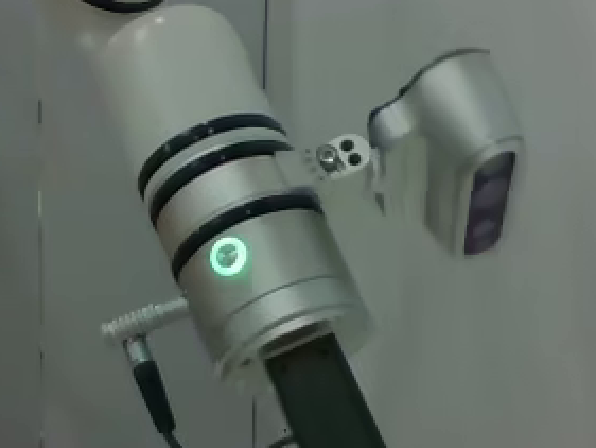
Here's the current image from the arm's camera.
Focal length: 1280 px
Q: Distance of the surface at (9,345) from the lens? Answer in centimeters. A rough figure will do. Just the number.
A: 202
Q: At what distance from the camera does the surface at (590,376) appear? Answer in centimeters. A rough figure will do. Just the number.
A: 118
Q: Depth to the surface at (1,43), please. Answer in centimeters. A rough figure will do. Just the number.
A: 196
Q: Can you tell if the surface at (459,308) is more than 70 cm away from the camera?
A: yes
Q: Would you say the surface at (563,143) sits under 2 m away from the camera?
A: yes
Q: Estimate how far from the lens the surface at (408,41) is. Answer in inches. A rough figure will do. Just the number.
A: 62
